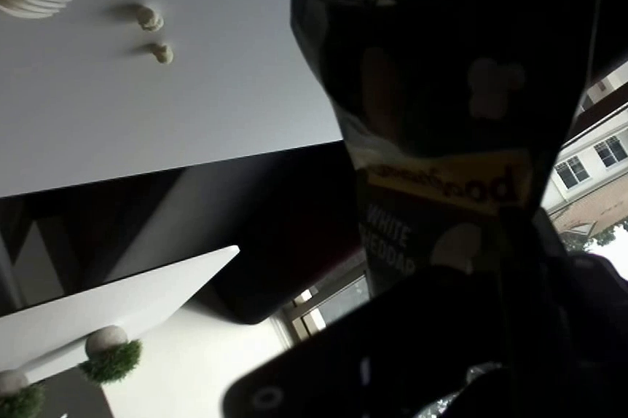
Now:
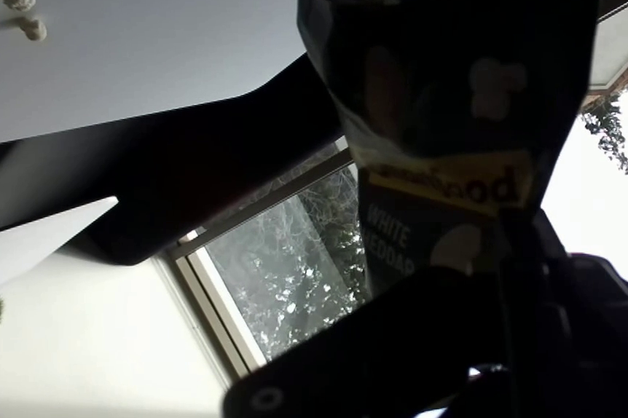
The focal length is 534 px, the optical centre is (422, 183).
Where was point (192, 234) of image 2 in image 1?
[306, 294]
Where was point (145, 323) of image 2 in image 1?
hidden
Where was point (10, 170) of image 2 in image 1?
[154, 229]
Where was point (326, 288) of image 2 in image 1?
hidden
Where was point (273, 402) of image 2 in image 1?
on the gripper
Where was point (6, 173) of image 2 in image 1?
[150, 232]
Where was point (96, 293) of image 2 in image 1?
[220, 350]
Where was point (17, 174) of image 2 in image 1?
[160, 234]
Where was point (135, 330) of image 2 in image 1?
hidden
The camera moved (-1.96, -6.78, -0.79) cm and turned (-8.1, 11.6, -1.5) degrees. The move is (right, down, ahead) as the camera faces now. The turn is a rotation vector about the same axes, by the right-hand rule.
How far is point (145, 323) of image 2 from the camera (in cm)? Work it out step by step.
In image 1: hidden, so can't triangulate
Depth by eye ≈ 214.2 cm
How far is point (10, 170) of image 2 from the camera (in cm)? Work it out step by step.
In image 1: (154, 229)
Lens distortion: small
Corrected for the turn = (154, 229) rotated by (8.1, -11.6, 1.5) degrees = (1, 145)
Shift in y = 145 - 170 = -25 px
Pixels from centre = 145 - 183 = -38 px
Depth = (focal length · move down - pixels from centre · move ahead) / shift = (534 · (-6.78) - (-38) · (-0.79)) / (-25) = (-3620.52 - 30.02) / (-25) = -3650.54 / (-25) = 146.0 cm
